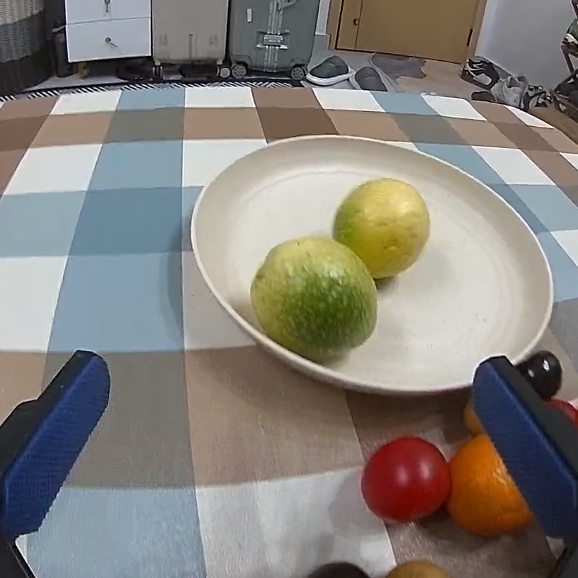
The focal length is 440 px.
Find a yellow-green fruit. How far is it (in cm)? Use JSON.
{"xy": [382, 227], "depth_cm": 23.3}
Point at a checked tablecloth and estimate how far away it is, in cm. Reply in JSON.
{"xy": [19, 239], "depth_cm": 25.3}
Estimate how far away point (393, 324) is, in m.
0.232
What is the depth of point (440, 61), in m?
2.895
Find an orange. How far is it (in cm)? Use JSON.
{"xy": [483, 489], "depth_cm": 13.2}
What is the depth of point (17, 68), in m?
1.784
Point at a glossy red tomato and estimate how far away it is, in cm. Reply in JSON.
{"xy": [405, 478], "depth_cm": 13.8}
